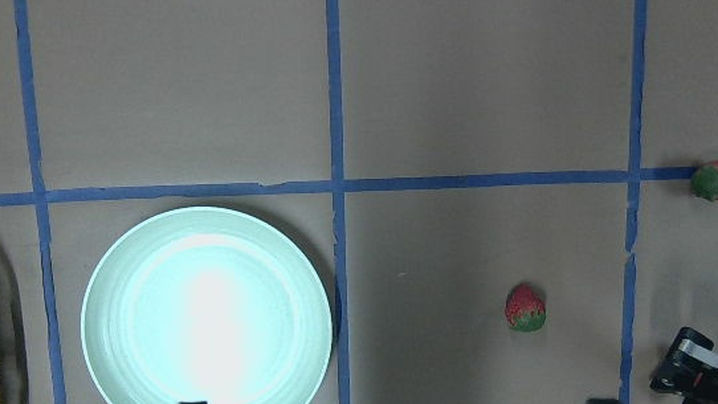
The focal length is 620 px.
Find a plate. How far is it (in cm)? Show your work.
Pixel: (205, 306)
Edge pixels: (83, 301), (328, 352)
Size in the image = √((328 - 83)² + (352 - 301)²) = 250 px
Real size ≈ 19.6 cm
Distance = focal length · real size / size in the image = 620 · 19.6 / 250 = 48.6 cm
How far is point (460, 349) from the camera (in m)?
0.515
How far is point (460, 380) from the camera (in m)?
0.520
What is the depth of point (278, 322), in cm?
50.1
